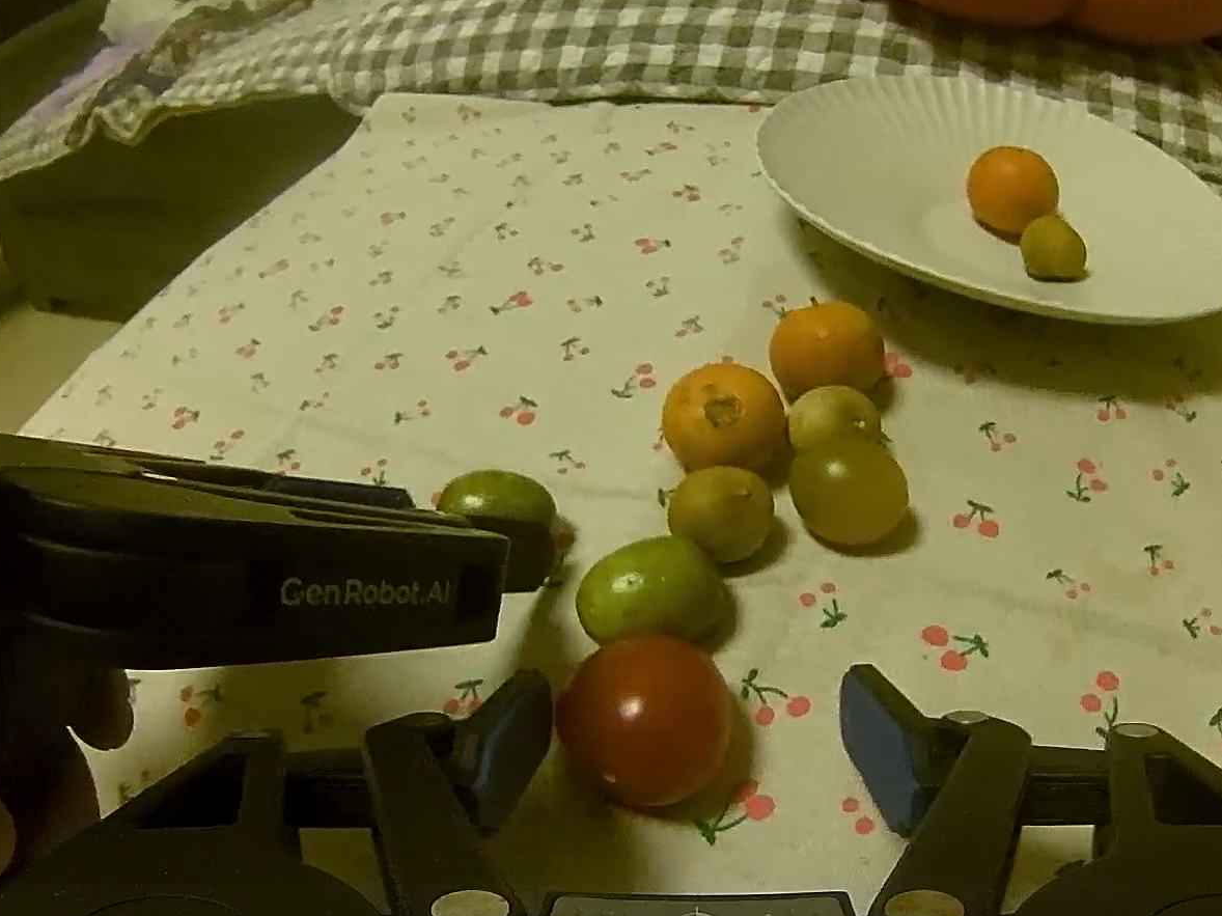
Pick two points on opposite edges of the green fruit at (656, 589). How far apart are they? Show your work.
True size ~ 3.5 cm
Endpoints: (577, 592), (725, 587)
Apparent size = sqrt((725 - 577)**2 + (592 - 587)**2) = 148 px
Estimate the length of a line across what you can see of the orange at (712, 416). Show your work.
True size ~ 3.5 cm
Endpoints: (662, 416), (785, 418)
Apparent size = sqrt((785 - 662)**2 + (418 - 416)**2) = 123 px
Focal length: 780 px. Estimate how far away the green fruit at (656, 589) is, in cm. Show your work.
Distance from the camera = focal length * true size / apparent size = 780 * 3.5 / 148 = 18.4 cm
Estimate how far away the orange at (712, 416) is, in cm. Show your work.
Distance from the camera = focal length * true size / apparent size = 780 * 3.5 / 123 = 22.2 cm
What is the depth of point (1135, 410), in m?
0.236
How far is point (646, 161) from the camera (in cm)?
38.7
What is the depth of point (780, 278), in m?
0.290
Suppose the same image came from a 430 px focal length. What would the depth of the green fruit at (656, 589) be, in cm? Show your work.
Distance from the camera = focal length * true size / apparent size = 430 * 3.5 / 148 = 10.2 cm
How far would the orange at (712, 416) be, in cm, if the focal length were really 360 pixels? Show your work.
Distance from the camera = focal length * true size / apparent size = 360 * 3.5 / 123 = 10.2 cm
